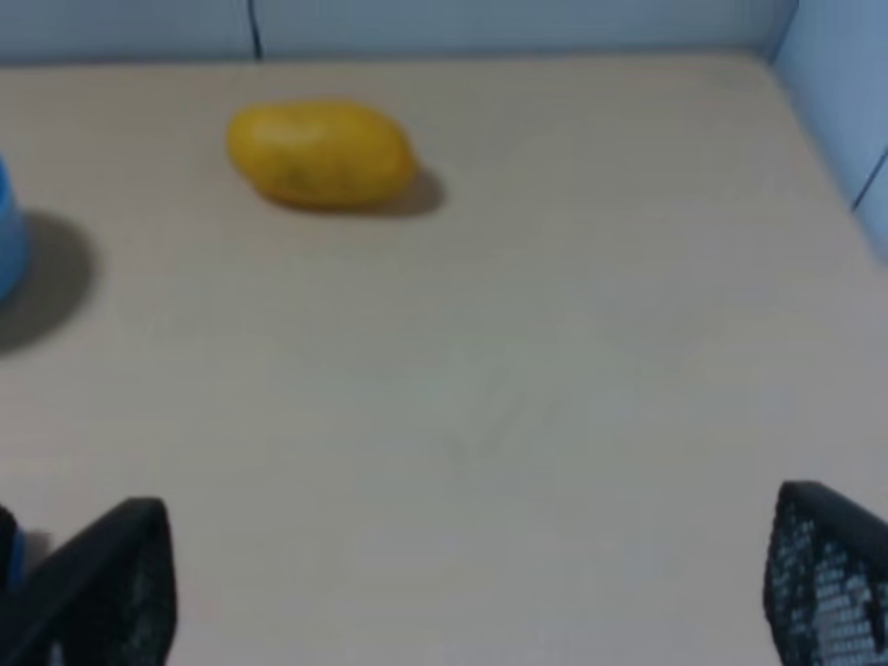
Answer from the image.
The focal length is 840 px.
How far would my fingertips travel in a straight line to get to the yellow fruit @ column 322, row 154? Measure in cm.
41.9 cm
